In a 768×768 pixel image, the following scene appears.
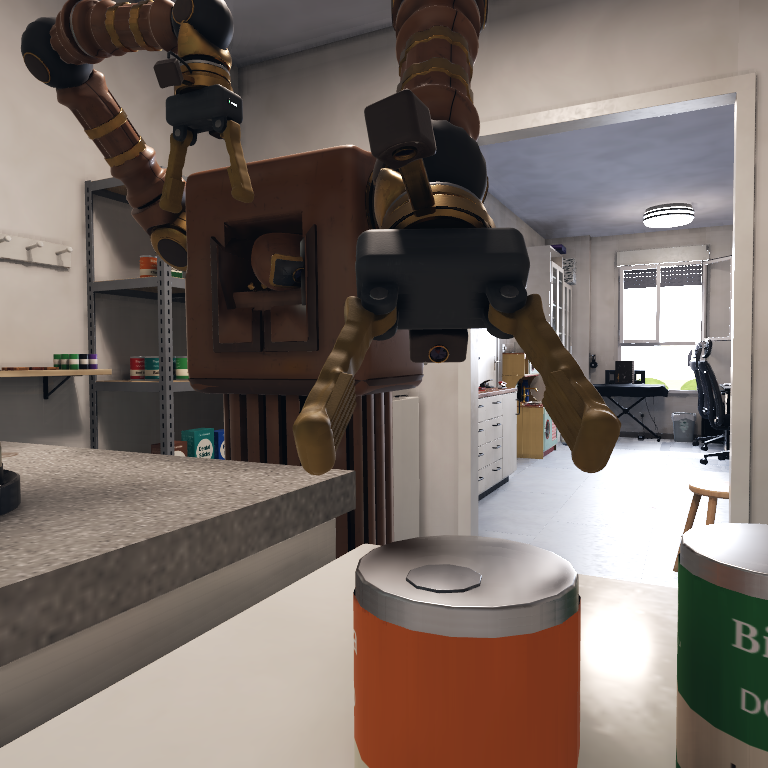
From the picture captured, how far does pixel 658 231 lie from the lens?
8005 mm

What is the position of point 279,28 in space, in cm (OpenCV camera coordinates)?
(-52.5, -178.6, 309.8)

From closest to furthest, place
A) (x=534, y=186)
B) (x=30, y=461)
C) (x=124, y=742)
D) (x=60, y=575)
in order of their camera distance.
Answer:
(x=124, y=742) < (x=60, y=575) < (x=30, y=461) < (x=534, y=186)

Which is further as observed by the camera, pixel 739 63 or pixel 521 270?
pixel 739 63

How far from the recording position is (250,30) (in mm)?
3115

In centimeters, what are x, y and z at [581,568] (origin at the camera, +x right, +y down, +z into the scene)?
(97.4, 91.0, 304.1)

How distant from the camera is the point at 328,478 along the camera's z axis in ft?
1.967

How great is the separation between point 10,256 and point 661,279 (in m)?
7.683

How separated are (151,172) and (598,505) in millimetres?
4038

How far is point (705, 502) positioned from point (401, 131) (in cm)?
486.5

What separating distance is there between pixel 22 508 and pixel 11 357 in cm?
220.2

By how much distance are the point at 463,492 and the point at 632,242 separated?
6387 millimetres

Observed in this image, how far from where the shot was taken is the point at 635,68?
2.594 m

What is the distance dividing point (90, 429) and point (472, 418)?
1.725 m

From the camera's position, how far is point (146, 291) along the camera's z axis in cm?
292.3

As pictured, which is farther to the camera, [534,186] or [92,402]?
[534,186]

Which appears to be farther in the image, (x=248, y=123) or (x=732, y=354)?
(x=248, y=123)

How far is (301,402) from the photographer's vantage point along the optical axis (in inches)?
37.18

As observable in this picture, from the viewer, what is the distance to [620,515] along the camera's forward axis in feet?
13.382

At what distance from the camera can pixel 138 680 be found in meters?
0.336

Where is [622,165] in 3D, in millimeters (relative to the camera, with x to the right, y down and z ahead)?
(2050, -1878, 5300)

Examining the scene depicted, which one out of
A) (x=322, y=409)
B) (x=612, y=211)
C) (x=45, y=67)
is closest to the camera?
(x=322, y=409)

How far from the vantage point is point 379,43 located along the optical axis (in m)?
3.114
